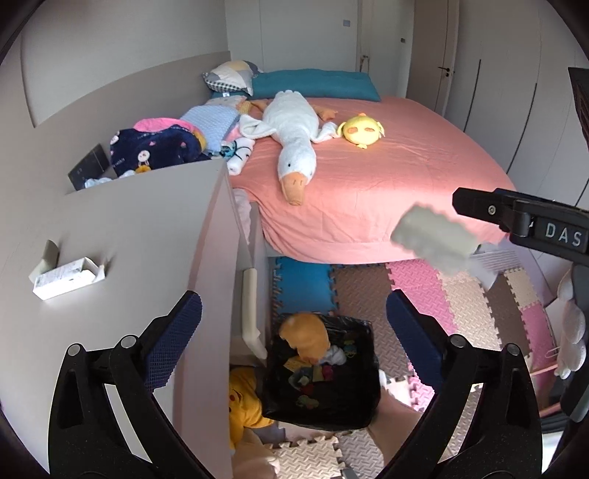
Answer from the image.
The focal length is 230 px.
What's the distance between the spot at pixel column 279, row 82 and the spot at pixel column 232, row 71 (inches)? 16 inches
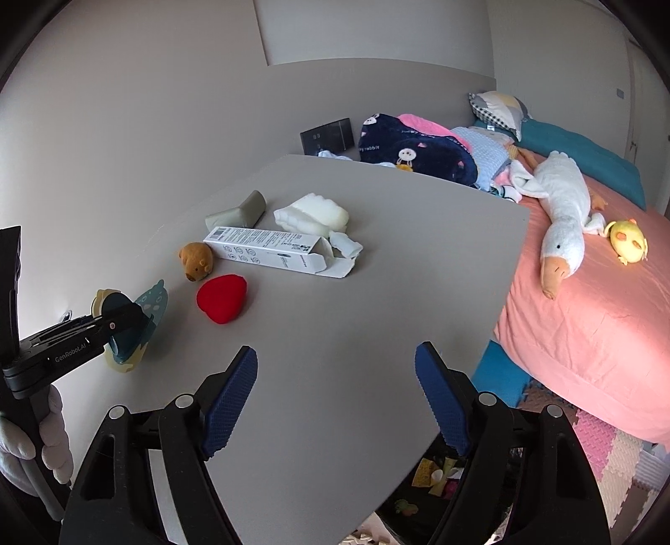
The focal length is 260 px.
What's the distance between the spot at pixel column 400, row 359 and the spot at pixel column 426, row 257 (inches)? 4 inches
